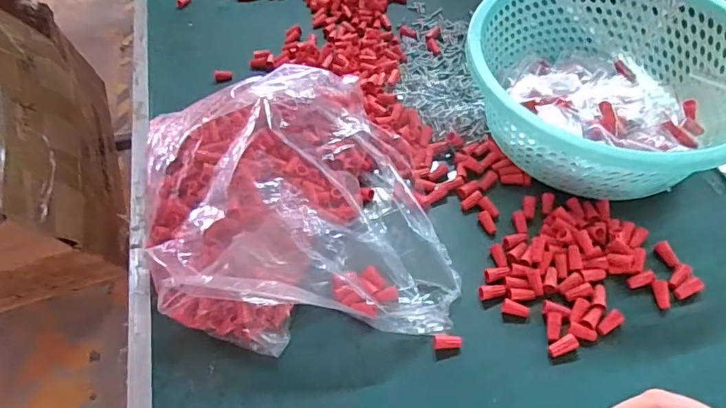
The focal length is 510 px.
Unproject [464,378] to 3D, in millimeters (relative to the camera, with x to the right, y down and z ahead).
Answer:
(81, 140, 405)

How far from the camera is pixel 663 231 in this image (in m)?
0.470

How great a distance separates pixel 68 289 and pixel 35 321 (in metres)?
0.106

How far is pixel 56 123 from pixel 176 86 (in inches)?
25.15

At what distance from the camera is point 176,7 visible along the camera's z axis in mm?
784

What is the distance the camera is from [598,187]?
0.460 meters

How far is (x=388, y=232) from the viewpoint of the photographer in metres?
0.478

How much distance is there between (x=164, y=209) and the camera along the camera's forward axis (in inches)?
19.12

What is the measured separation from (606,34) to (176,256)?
520 millimetres

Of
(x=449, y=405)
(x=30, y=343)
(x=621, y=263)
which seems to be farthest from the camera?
(x=30, y=343)

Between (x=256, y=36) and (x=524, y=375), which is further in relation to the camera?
(x=256, y=36)

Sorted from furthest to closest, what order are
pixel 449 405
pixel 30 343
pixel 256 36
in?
pixel 30 343, pixel 256 36, pixel 449 405

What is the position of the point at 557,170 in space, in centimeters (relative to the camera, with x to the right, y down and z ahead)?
(17.9, -3.1, 46.5)

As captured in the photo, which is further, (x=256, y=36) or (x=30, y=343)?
(x=30, y=343)

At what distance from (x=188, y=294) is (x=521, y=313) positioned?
0.287m

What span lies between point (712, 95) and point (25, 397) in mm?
1470

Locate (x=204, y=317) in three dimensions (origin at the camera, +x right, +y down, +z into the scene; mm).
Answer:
(-138, 99, 440)

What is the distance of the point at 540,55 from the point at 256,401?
47.0cm

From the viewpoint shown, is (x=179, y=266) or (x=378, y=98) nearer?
(x=179, y=266)

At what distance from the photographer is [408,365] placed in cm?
41.6

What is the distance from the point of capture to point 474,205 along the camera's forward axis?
1.645ft

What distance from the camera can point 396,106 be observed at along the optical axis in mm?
578

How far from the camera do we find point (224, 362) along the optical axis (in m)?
0.430
